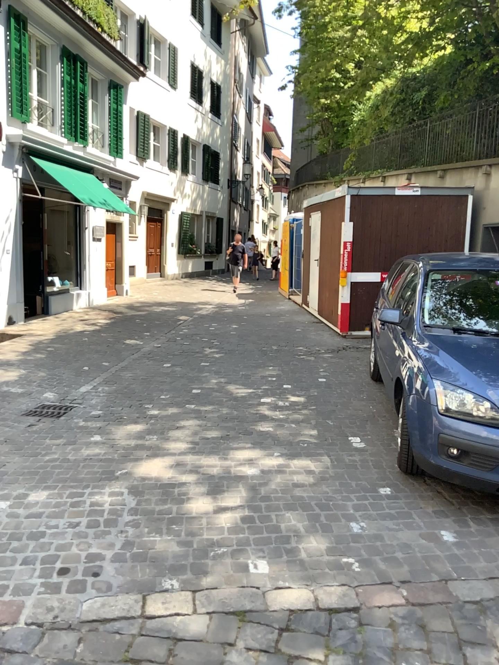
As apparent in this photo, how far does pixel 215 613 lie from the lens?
2.32 m

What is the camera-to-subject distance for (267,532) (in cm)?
295

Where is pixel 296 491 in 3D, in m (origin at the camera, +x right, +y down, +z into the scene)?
(0.28, 1.00, 3.43)

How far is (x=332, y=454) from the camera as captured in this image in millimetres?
4051

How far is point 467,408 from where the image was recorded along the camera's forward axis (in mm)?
3250

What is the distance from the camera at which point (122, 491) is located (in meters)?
3.40

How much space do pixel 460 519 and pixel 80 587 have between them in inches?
81.3

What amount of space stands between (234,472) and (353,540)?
103 centimetres

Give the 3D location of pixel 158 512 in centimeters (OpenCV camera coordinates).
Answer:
(-52, 103, 314)

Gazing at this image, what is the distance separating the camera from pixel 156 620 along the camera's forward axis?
226cm

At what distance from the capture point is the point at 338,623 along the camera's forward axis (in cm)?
228

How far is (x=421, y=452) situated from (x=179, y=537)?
149 centimetres

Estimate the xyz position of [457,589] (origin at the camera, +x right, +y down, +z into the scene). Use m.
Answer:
(0.95, 1.19, 2.53)

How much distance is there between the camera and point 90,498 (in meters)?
3.29

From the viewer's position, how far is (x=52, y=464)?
12.4ft
